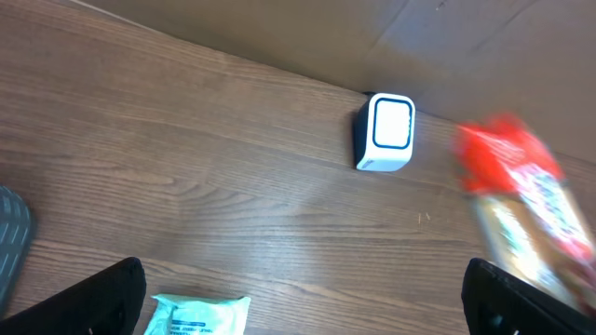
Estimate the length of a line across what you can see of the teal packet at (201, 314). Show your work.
Real size ≈ 12.5 cm
Opposite edges: (154, 314), (247, 314)
Size in the image = 247 − 154 = 93 px
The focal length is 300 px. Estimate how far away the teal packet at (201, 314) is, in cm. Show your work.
Depth = focal length × real size ÷ size in the image = 300 × 12.5 ÷ 93 = 40.3 cm
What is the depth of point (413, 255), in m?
0.544
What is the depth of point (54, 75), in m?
0.475
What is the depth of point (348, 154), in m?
0.571
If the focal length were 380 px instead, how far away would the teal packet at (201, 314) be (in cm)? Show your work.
Depth = focal length × real size ÷ size in the image = 380 × 12.5 ÷ 93 = 51.1 cm
